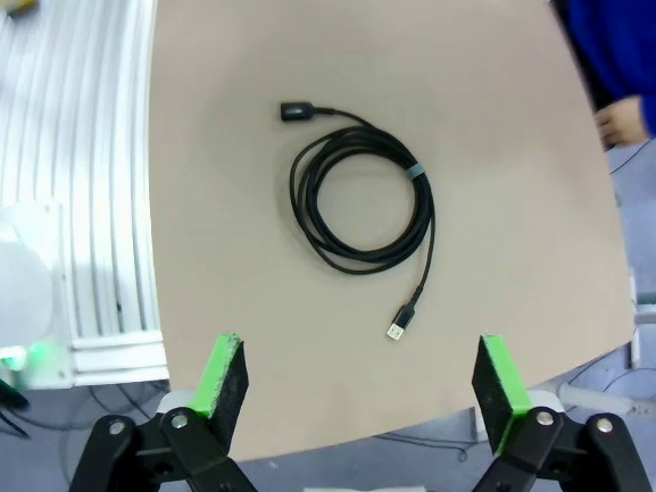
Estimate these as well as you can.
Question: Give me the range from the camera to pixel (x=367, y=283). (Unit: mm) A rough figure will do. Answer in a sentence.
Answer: It's roughly 393 mm from the lens.

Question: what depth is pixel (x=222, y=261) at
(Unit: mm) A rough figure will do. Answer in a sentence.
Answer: Pixel (x=222, y=261) sits about 365 mm away.

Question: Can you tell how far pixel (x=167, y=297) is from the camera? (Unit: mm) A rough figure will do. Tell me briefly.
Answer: Maybe 350 mm.

